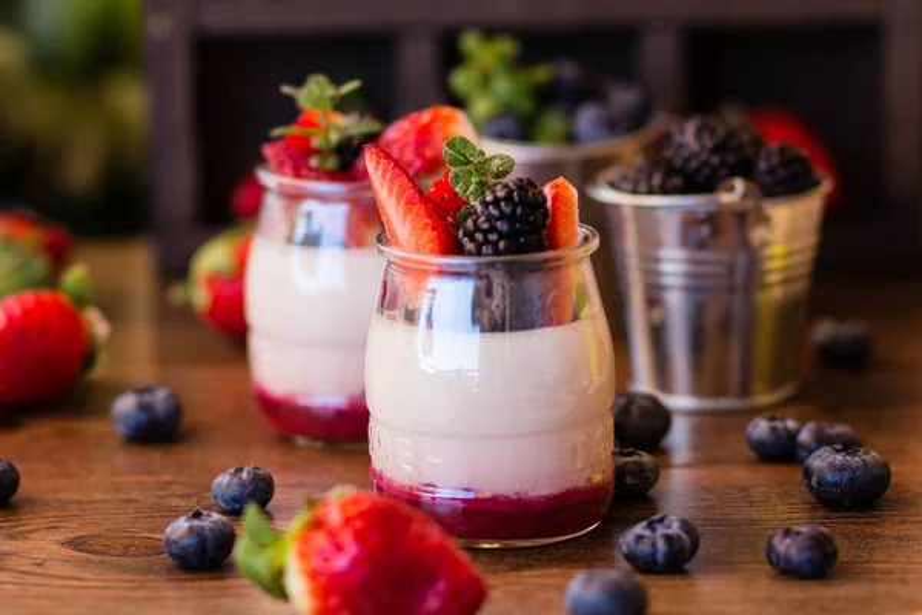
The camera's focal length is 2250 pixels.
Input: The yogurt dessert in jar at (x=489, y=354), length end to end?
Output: 9.7 centimetres
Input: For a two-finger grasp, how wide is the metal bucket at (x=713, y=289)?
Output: 6.3 centimetres
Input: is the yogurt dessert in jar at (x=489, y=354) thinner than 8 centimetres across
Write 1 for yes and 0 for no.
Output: 1
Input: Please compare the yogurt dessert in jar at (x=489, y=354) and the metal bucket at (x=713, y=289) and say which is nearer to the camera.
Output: the yogurt dessert in jar
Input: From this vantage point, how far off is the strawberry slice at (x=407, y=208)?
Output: 53.1 centimetres
